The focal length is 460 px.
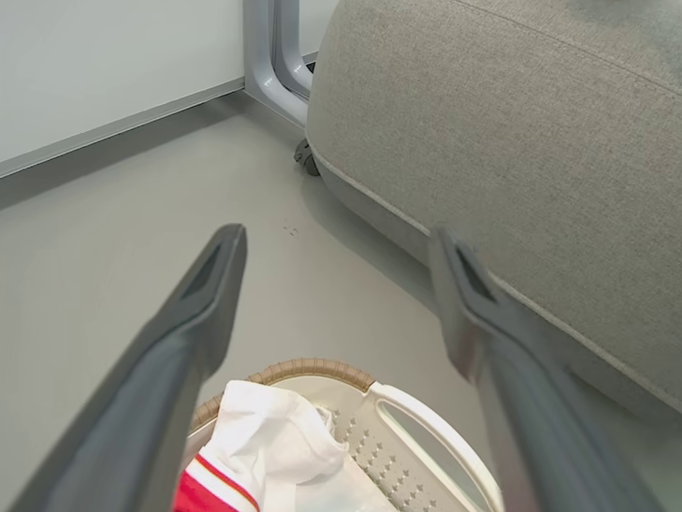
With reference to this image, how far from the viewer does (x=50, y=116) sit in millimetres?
515

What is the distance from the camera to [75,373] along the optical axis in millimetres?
442

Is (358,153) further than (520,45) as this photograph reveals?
Yes

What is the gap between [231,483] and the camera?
0.285 metres

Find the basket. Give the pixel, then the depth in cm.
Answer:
(435, 463), 31.5 cm

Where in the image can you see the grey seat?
(614,154)

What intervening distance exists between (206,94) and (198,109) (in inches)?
3.26

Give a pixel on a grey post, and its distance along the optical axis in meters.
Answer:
(261, 14), 0.637 meters

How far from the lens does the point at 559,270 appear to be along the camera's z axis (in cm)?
40.0

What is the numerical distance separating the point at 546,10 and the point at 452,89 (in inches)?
3.65

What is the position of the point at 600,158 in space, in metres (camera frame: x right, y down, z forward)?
(0.191, -0.072, 0.334)

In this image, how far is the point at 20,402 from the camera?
41.6cm

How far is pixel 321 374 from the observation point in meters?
0.331

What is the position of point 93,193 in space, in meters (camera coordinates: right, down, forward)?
(-0.332, -0.084, 0.593)

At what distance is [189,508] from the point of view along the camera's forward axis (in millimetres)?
272

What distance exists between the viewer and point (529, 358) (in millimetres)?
75

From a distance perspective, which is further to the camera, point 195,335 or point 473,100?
point 473,100

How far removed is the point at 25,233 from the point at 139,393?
1.939ft

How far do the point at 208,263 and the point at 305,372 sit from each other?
25.1 cm
